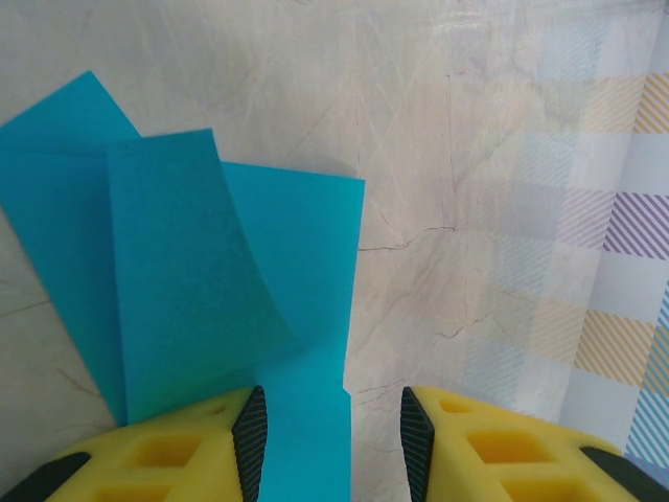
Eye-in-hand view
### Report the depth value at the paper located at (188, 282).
7.4cm

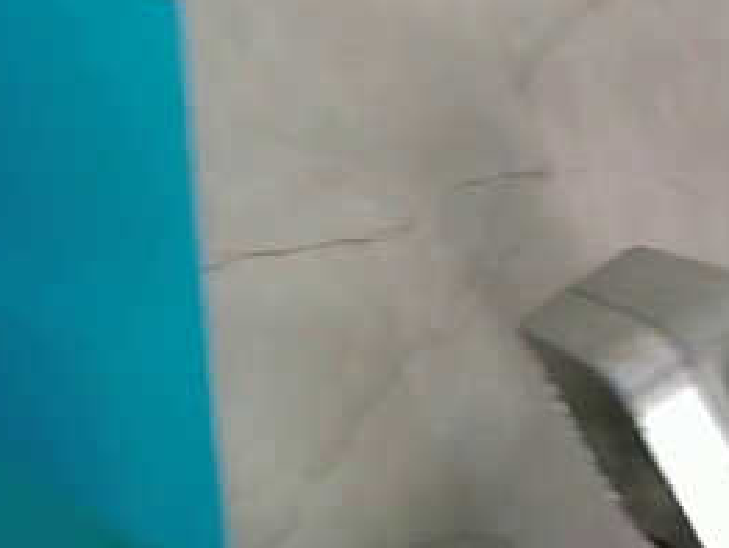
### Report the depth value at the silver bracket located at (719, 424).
12.6cm

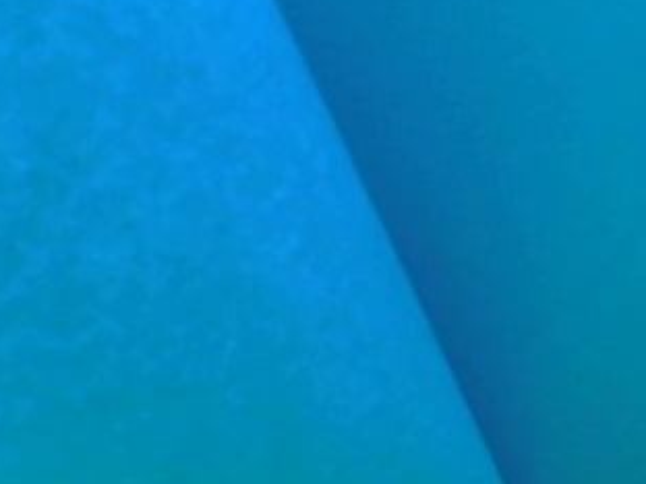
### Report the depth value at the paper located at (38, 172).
4.9cm

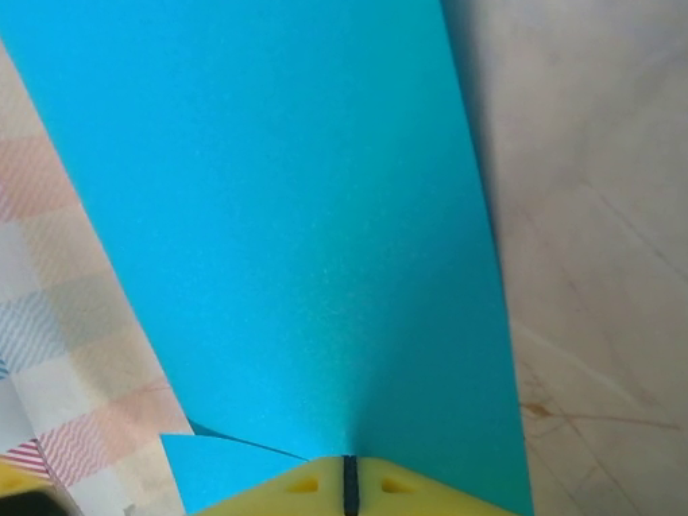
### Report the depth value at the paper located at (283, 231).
8.1cm

